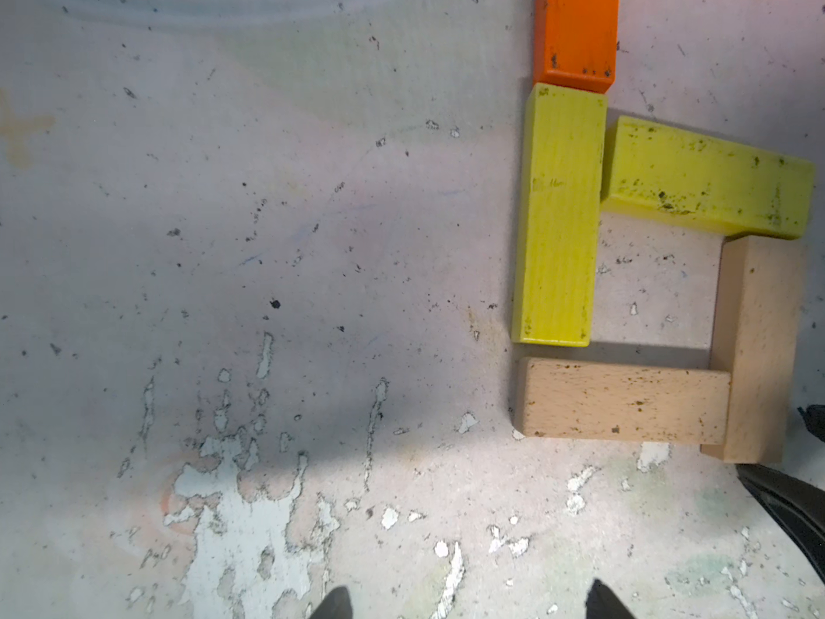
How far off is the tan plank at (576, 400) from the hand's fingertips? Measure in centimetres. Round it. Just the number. 8
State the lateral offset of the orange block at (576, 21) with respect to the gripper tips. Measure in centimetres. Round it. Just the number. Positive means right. +4
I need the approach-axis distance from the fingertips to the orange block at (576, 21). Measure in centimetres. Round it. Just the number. 12
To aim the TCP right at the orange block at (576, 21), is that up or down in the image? up
